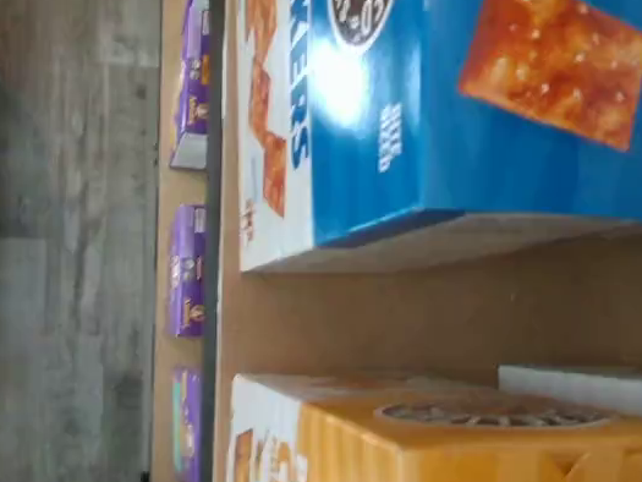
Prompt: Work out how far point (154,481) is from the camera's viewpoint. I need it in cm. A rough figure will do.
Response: 94 cm.

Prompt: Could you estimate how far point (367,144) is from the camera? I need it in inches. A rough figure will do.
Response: 6 in.

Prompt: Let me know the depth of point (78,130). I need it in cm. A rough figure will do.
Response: 102 cm.

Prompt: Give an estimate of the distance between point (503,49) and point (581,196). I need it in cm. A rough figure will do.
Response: 3 cm.

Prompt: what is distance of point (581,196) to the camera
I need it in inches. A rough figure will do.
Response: 5 in.

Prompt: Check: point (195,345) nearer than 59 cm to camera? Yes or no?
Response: No.

